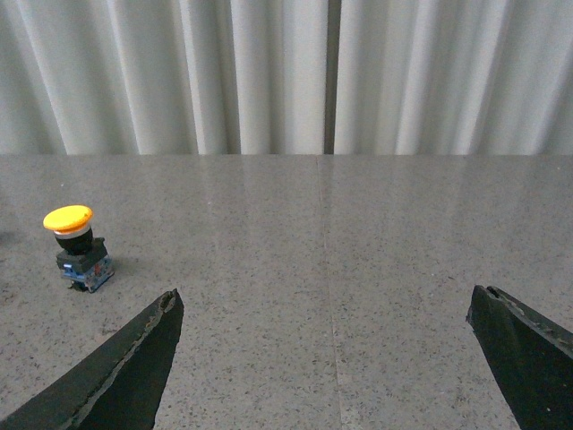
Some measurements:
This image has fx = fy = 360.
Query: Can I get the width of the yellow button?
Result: 3.9 cm
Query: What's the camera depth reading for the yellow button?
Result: 31.1 cm
